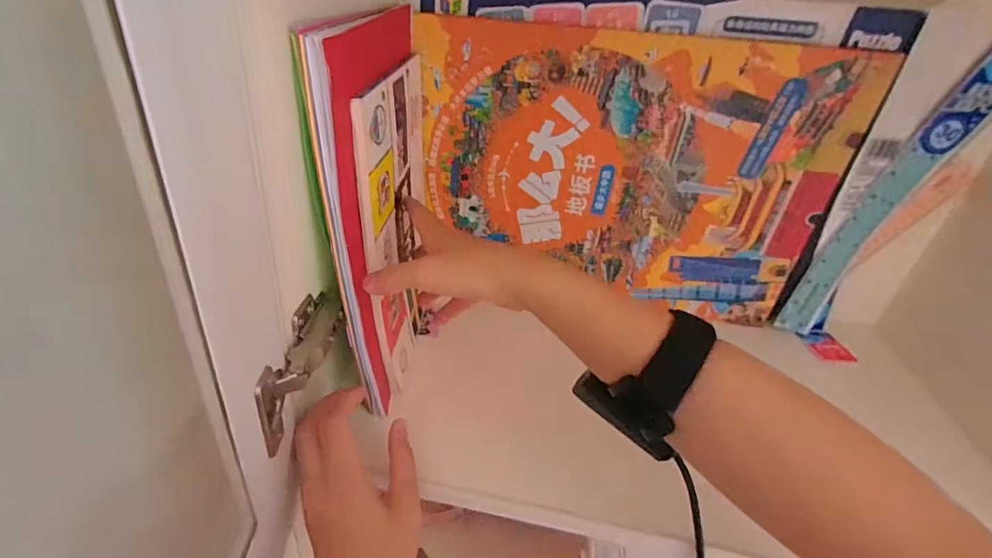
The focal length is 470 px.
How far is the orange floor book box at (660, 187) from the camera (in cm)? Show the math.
Opposite edges: (413, 26), (903, 66)
Real size ≈ 49.7 cm
Size in the image = √((903 - 413)² + (66 - 26)²) = 492 px
Distance from the camera = focal length · real size / size in the image = 470 · 49.7 / 492 = 47.5 cm
